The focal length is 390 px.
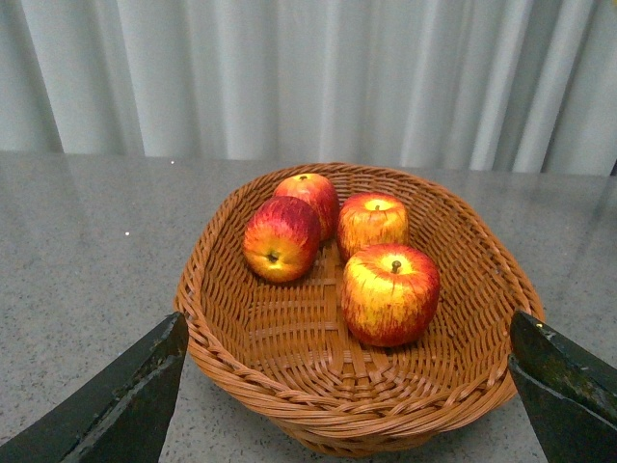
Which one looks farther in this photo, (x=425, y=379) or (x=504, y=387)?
(x=425, y=379)

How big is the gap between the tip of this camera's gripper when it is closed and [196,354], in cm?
12.6

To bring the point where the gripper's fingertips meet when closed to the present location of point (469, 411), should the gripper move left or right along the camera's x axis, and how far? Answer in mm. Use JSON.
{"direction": "right", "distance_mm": 64}

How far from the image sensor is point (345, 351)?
0.278m

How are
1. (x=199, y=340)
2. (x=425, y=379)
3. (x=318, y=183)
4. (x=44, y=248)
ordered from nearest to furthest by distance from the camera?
(x=199, y=340) < (x=425, y=379) < (x=318, y=183) < (x=44, y=248)

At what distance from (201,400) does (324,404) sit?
0.113m

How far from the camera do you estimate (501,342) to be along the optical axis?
235 mm

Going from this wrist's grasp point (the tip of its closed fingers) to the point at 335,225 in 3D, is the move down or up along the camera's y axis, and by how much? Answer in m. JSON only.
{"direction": "up", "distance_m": 0.033}

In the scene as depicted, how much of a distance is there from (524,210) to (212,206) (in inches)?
16.58

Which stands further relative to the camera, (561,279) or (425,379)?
(561,279)

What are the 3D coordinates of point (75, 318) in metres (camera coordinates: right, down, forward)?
(-0.194, 0.068, 0.318)

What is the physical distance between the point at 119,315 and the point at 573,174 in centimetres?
72.6

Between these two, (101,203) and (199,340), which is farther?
(101,203)

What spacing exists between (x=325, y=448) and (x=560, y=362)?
16.6 cm

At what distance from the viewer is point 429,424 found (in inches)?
6.57

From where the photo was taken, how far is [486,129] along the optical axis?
24.98 inches

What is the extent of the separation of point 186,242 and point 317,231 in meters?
0.169

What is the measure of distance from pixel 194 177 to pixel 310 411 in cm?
50.1

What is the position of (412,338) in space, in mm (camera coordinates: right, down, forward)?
(71, 69, 264)

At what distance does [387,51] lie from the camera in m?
0.605

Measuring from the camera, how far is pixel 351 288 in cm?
26.4

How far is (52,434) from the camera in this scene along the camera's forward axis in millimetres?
61

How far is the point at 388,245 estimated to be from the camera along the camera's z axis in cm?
28.4

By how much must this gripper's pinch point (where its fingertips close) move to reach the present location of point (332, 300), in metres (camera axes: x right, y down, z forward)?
(0.011, 0.033, 0.229)

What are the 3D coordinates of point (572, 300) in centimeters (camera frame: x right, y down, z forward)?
(24.5, 5.9, 35.3)

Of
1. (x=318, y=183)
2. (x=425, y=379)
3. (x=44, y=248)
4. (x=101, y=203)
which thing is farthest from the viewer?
(x=101, y=203)

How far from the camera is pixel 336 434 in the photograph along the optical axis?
166 mm
